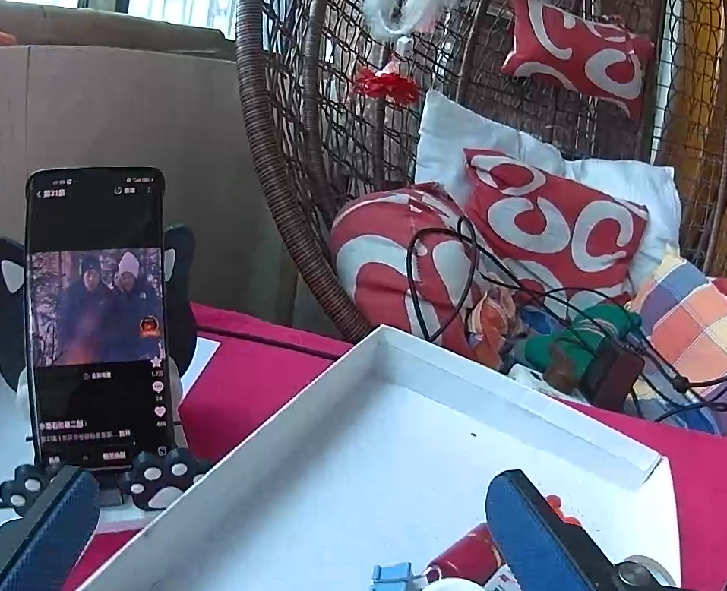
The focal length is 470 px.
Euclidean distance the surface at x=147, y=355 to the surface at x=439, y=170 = 67.1 cm
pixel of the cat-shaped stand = x=160, y=484
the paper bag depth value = no paper bag in view
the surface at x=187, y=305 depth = 25.4 cm
